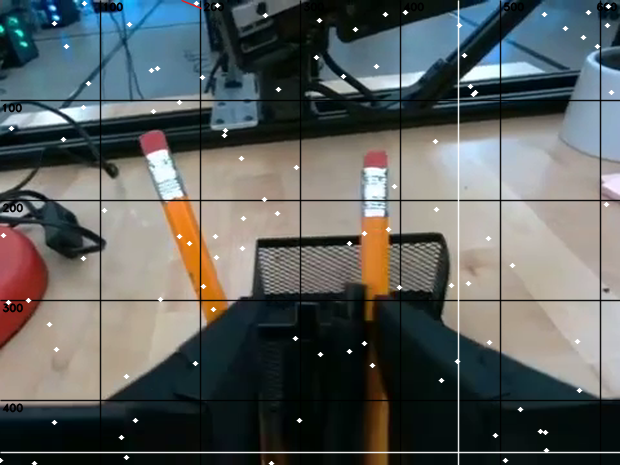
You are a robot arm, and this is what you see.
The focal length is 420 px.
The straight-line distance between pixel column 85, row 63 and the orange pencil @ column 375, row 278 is 4207 mm.
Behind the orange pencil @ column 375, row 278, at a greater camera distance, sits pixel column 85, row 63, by 3392 mm.
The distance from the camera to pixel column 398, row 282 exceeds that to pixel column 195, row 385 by 186 mm.
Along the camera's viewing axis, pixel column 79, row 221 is 342 mm out.
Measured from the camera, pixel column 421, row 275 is 242 mm away.
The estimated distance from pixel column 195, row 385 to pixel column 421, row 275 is 198 mm.
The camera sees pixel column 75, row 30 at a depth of 4395 mm.
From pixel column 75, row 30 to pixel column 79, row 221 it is 5208 mm.
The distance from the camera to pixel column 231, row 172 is 400 mm.
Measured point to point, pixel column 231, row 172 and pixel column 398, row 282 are 217 mm apart.
